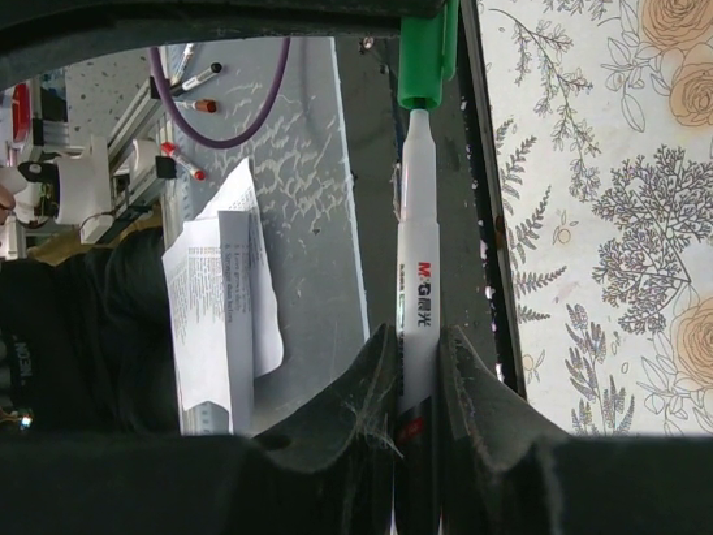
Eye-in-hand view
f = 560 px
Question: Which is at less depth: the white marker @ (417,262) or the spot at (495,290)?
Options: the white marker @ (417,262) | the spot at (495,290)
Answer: the white marker @ (417,262)

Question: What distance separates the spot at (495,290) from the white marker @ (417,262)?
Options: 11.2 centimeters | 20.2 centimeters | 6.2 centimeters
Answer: 20.2 centimeters

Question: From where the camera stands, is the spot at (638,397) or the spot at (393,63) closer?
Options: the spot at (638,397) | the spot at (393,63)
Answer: the spot at (638,397)

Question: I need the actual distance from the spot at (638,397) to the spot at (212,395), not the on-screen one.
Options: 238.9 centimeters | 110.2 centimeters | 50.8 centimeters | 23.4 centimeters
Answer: 50.8 centimeters

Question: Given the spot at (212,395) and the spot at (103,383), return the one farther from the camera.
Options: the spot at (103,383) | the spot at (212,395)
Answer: the spot at (103,383)

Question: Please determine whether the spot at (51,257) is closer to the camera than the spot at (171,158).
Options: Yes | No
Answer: No

